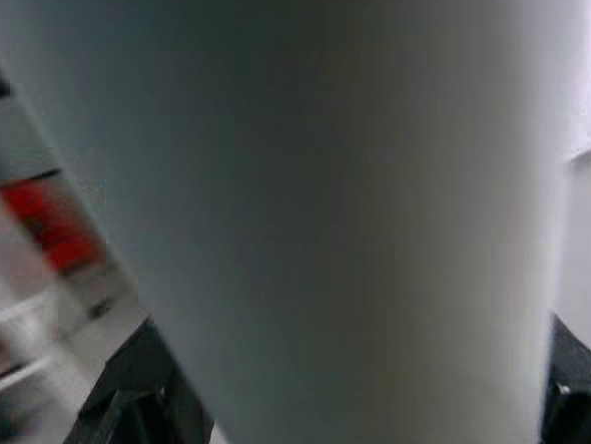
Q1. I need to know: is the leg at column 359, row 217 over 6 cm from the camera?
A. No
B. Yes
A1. A

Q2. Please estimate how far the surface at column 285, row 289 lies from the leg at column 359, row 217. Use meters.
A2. 0.012 m

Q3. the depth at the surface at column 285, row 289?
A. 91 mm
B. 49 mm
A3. B

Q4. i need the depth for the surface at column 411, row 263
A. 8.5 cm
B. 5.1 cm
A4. B

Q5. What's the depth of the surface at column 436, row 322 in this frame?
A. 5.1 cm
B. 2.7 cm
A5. A

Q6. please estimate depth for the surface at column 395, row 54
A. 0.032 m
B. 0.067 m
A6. B

